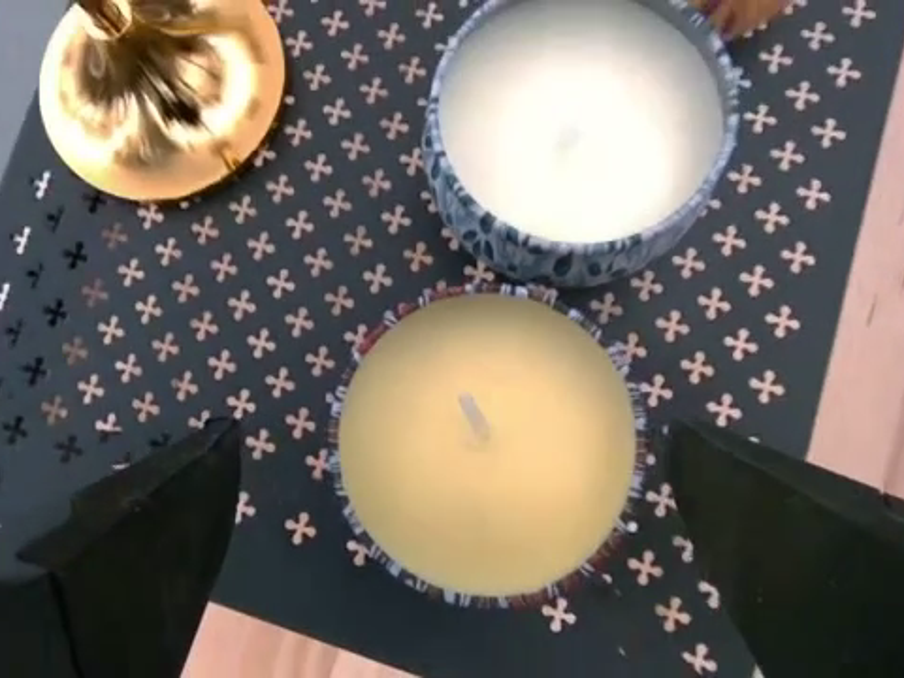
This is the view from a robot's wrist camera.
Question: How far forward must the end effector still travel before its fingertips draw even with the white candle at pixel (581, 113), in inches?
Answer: Around 1.3 inches

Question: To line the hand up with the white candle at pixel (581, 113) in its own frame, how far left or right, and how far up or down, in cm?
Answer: Right 2.4 centimeters, up 5.7 centimeters

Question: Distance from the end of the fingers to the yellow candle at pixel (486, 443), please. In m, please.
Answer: Around 0.007 meters

